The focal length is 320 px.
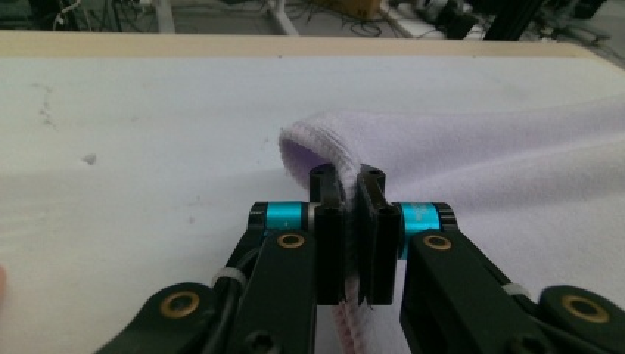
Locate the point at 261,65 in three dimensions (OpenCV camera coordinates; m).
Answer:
(-0.037, -0.081, 0.231)

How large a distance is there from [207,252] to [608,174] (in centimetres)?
25.0

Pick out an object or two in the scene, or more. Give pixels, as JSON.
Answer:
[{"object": "towel", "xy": [325, 139]}]

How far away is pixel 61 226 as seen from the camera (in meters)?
0.12

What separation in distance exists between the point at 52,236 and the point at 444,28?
7.906ft

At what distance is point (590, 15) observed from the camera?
253.5 cm

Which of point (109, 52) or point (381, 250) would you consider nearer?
point (381, 250)

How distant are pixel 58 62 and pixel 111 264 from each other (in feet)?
0.49

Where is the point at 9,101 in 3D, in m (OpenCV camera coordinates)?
(-0.156, -0.039, 0.163)

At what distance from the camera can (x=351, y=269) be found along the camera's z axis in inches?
3.51

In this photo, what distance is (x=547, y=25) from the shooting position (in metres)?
2.64

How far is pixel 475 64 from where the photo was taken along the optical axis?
304mm

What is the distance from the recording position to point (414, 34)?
198.4cm

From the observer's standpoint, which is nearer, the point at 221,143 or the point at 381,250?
the point at 381,250

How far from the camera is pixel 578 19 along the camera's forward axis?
8.585ft

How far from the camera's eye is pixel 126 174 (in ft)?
0.48

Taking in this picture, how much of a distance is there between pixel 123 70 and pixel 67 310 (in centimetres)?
15.0

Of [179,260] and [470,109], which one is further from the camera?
[470,109]
